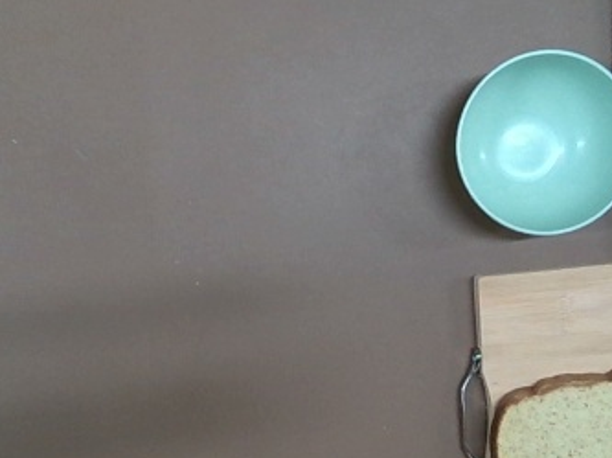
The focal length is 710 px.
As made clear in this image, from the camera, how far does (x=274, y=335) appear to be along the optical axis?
22.93 inches

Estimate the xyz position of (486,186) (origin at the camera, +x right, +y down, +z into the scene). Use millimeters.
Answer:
(139, -32, 560)

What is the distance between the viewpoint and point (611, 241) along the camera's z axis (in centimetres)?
58.6

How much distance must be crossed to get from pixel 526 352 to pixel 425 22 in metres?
0.276

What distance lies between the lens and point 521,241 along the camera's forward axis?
1.916ft

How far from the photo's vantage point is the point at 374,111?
578 millimetres

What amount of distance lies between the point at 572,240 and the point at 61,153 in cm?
42.1

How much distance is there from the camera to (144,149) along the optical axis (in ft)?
1.889

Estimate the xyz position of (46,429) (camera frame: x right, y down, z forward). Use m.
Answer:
(-0.219, 0.169, 0.582)

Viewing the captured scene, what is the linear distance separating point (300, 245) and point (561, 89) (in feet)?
0.766

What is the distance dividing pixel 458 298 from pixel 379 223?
0.090m

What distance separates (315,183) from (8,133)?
25.2 cm

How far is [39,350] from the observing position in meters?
0.580

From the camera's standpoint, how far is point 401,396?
23.08 inches

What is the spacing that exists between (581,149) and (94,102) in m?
0.385

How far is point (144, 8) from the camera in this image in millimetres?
572

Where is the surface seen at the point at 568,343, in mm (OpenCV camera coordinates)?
(213, 93, 578)

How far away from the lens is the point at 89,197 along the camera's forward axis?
1.892ft
